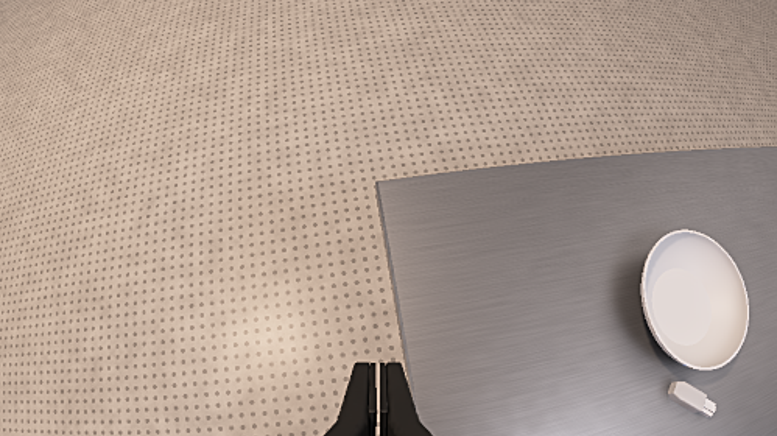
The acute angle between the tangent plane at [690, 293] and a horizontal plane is 0 degrees.
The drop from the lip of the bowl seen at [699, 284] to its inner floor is 1 in.
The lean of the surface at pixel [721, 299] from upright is 51 degrees.
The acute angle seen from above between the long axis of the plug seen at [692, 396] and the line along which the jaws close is 31 degrees.
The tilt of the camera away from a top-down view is 26 degrees.
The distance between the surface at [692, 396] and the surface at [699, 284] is 4 in.
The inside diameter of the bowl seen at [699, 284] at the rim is 5 in.
